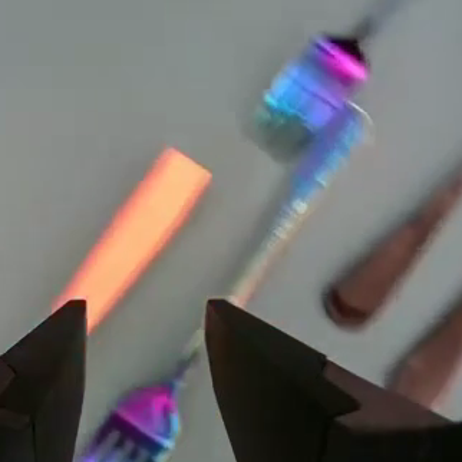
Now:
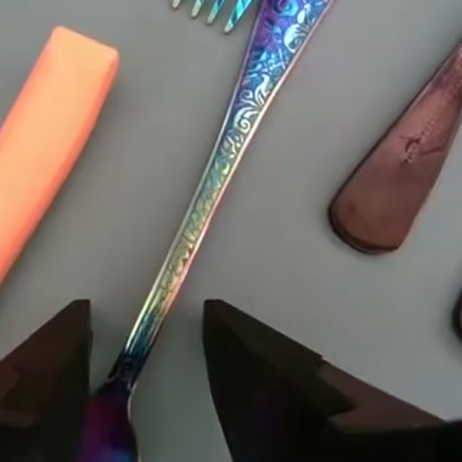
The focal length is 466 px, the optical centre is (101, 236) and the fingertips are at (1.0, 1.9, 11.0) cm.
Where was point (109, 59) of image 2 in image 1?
[204, 178]
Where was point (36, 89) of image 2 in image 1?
[148, 190]
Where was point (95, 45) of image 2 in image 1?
[196, 166]
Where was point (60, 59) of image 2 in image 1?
[169, 172]
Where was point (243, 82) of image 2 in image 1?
[285, 202]
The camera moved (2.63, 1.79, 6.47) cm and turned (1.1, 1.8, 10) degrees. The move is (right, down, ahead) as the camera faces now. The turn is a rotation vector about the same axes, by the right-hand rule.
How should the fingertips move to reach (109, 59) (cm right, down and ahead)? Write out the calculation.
Same point in image 1: (204, 178)
Lens distortion: small
With the camera's turn undone = (204, 178) rotated by (-1.1, -1.8, -10) degrees = (178, 172)
Shift in y = 172 - 59 = 113 px
Pixels from centre = 172 - 236 = -64 px
Depth = (focal length * move down - pixels from centre * move ahead) / shift = (466 * 1.79 - (-64) * 6.47) / 113 = (834.14 - (-414.08)) / 113 = 1248.22 / 113 = 11.0 cm
Right of the camera = (x - centre x) * depth / focal length = (109 - 101) * 11.0 / 466 = 0.2 cm
Down from the camera = (y - centre y) * depth / focal length = (59 - 236) * 11.0 / 466 = -4.2 cm
From the fingertips = (right, down, depth) - fingertips = (0.2, -4.2, 11.0) - (1.0, 1.9, 11.0) = (-0.8, -6.1, 0.0) cm
If I closed now, would that point be between the fingertips? no
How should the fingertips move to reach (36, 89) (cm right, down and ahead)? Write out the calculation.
Same point in image 1: (148, 190)
Lens distortion: small
With the camera's turn undone = (148, 190) rotated by (-1.1, -1.8, -10) degrees = (125, 193)
Shift in y = 193 - 89 = 104 px
Pixels from centre = 193 - 236 = -43 px
Depth = (focal length * move down - pixels from centre * move ahead) / shift = (466 * 1.79 - (-43) * 6.47) / 104 = (834.14 - (-278.21)) / 104 = 1112.35 / 104 = 10.7 cm
Right of the camera = (x - centre x) * depth / focal length = (36 - 101) * 10.7 / 466 = -1.5 cm
Down from the camera = (y - centre y) * depth / focal length = (89 - 236) * 10.7 / 466 = -3.4 cm
From the fingertips = (right, down, depth) - fingertips = (-1.5, -3.4, 10.7) - (1.0, 1.9, 11.0) = (-2.5, -5.3, -0.3) cm
If I closed now, would that point be between the fingertips? no
